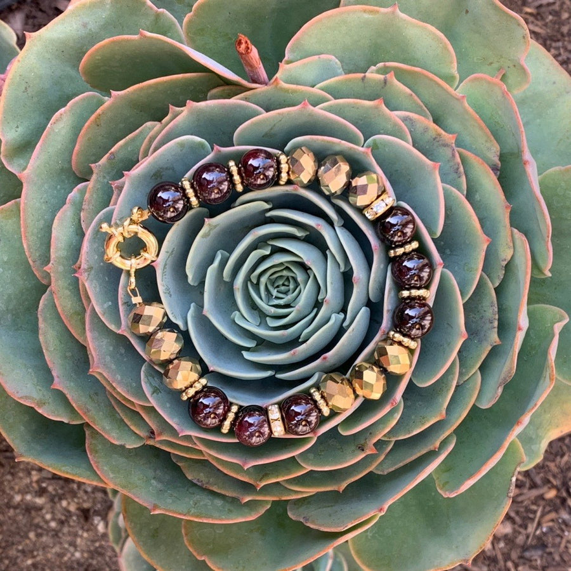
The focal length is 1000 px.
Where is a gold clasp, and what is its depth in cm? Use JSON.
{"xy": [130, 233], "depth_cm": 22.7}
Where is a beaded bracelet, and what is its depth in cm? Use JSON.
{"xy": [331, 382], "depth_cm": 22.5}
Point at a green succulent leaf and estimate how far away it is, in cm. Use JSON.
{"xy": [163, 483], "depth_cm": 23.7}
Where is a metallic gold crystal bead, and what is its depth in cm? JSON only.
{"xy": [334, 174], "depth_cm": 22.2}
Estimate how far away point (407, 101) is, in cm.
22.8
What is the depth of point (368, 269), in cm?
23.0
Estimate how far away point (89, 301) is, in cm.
23.2
